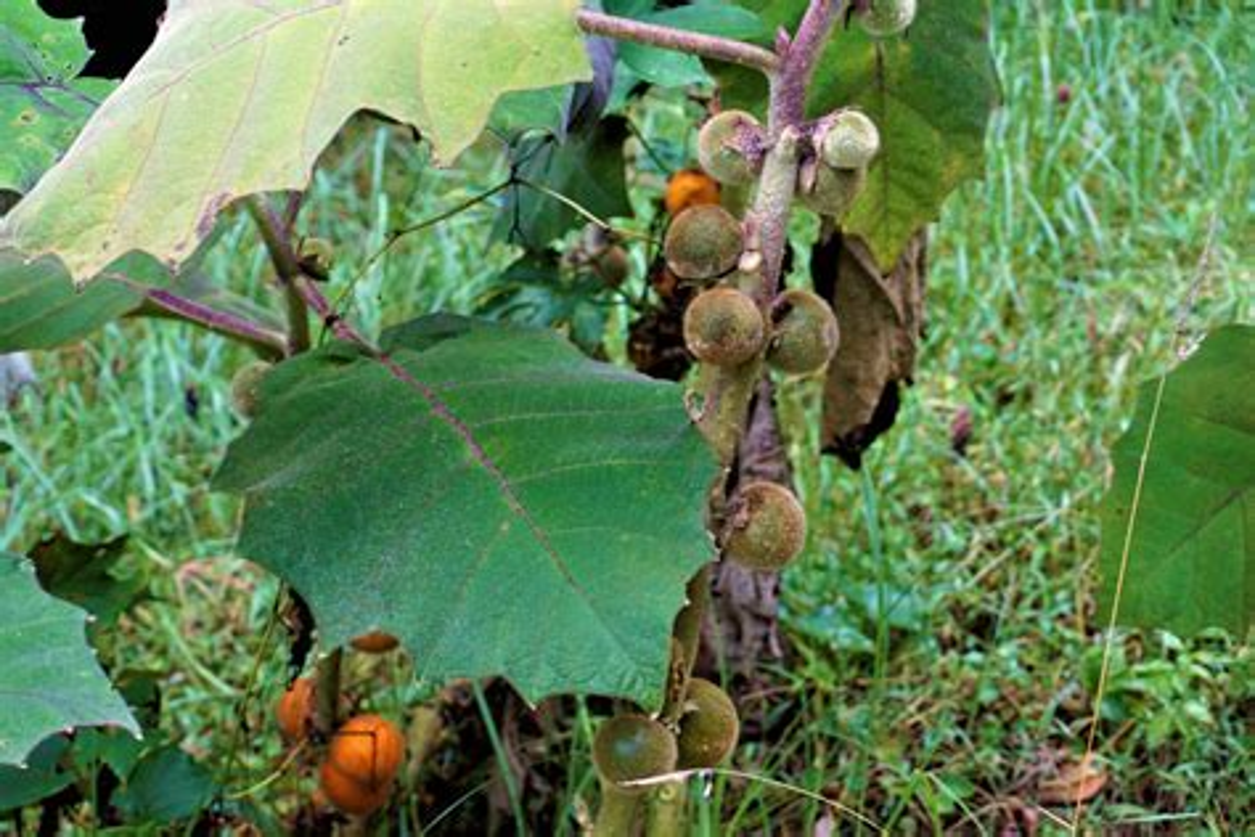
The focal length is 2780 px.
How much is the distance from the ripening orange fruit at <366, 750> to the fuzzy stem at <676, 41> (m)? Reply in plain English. The vector from the ripening orange fruit at <366, 750> to the fuzzy stem at <676, 41> has a length of 0.58 m.
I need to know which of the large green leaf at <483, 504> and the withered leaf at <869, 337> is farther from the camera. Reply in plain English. Comparing the withered leaf at <869, 337> and the large green leaf at <483, 504>, the more distant object is the withered leaf.
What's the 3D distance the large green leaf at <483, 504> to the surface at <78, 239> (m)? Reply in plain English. The estimated distance from the surface at <78, 239> to the large green leaf at <483, 504> is 0.27 m.
